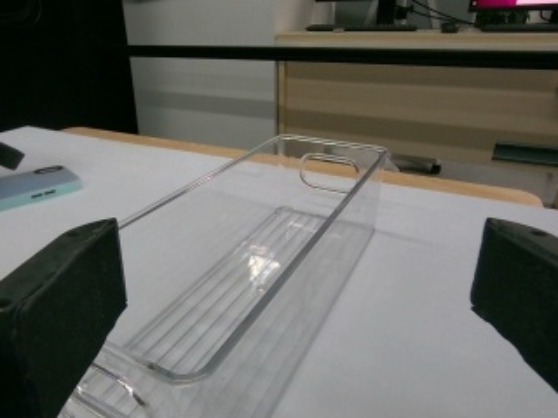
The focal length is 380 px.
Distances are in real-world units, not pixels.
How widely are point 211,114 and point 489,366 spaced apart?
1.592 m

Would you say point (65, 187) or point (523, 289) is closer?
point (523, 289)

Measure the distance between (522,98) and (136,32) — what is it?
4.902 ft

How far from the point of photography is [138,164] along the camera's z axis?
486mm

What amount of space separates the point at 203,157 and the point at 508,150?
114.8cm

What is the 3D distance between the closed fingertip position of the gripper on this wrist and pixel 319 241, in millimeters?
74

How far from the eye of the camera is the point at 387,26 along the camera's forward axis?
58.97 inches

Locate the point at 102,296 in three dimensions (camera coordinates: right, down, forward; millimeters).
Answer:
(-39, 20, 82)

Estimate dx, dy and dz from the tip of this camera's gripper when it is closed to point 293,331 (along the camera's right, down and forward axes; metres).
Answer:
(0.003, 0.052, 0.068)

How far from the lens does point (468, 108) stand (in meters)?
1.264

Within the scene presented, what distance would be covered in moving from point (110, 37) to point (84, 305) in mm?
1635

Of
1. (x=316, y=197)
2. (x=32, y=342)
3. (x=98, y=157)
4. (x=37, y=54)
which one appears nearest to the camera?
(x=32, y=342)

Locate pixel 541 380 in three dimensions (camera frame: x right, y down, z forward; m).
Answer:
(0.133, 0.087, 0.196)

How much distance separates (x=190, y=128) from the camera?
1.741m

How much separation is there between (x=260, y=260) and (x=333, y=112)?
49.79 inches

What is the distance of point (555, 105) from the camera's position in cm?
115.6

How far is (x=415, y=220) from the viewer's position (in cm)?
35.1

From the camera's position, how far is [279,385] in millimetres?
179

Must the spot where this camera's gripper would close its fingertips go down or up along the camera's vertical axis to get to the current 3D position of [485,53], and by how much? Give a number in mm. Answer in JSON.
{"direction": "up", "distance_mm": 389}

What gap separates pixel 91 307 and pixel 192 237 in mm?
175

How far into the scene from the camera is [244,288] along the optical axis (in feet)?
0.855

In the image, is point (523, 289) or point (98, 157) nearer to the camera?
point (523, 289)

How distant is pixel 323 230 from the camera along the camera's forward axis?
0.615ft

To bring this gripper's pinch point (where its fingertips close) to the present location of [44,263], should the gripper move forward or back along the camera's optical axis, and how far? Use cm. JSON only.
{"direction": "back", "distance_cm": 4.4}

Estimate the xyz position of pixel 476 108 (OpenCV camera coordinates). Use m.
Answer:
(0.643, -0.327, 1.252)

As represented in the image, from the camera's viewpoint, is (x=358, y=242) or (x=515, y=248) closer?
(x=515, y=248)

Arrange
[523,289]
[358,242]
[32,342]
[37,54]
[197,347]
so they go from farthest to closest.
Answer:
[37,54]
[358,242]
[197,347]
[523,289]
[32,342]
